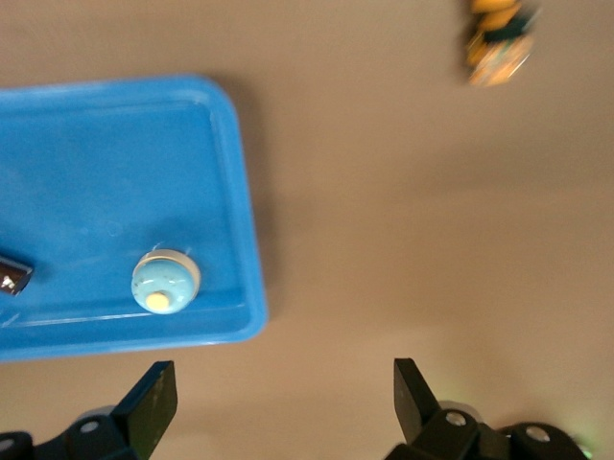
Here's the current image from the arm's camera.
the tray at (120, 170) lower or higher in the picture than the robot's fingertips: higher
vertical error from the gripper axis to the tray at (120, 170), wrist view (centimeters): 9.5 up
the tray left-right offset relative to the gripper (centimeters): 15.4 left
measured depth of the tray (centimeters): 32.6
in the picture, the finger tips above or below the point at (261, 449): above
